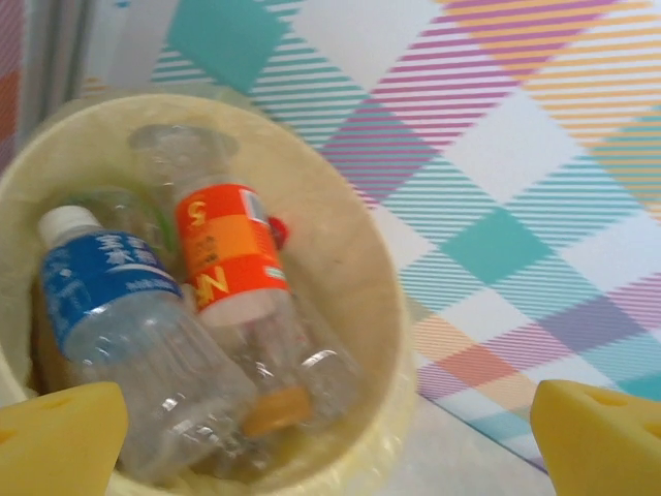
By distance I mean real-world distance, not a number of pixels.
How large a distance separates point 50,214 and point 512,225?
0.404 m

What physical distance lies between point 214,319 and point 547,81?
1.015 ft

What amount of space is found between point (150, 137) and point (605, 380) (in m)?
0.647

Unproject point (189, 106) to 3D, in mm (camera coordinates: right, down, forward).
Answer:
(-98, -103, 293)

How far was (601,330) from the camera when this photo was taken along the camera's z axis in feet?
1.635

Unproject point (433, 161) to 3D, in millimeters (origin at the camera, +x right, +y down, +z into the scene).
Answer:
(105, -85, 393)

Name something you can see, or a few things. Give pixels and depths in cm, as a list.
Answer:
- bin [356, 258]: 35.0 cm
- orange-red-labelled bottle [229, 253]: 23.9 cm
- blue-labelled bottle [114, 300]: 19.1 cm

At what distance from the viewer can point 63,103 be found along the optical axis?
0.425 meters

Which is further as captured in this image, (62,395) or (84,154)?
(84,154)

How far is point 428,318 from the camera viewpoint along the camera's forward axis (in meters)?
0.562

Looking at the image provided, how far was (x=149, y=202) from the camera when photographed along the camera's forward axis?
0.939 feet

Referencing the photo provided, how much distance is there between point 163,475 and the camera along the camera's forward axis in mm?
175

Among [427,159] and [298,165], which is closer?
[298,165]

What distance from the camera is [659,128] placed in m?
0.324

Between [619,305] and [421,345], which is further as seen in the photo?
[421,345]

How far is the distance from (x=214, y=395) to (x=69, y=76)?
0.382m

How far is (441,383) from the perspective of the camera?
2.201ft

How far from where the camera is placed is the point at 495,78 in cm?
32.7
